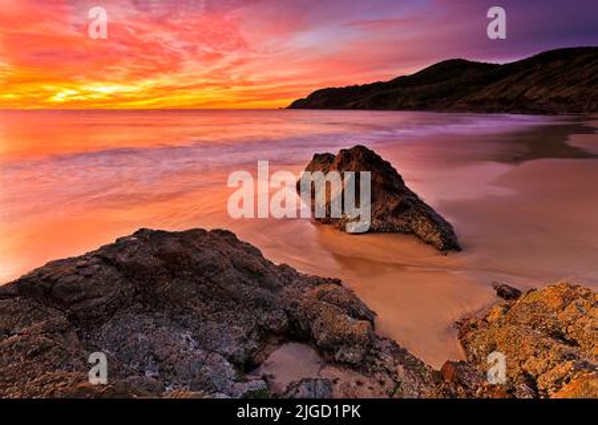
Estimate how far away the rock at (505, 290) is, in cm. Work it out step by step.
Edge pixels: (491, 284), (520, 296)
Actual span ~ 34.3 cm
Span in pixels = sqrt((520 - 491)**2 + (296 - 284)**2) = 31 px
Focal length ~ 400 px
Depth = focal length * actual span / span in pixels = 400 * 34.3 / 31 = 442.6 cm
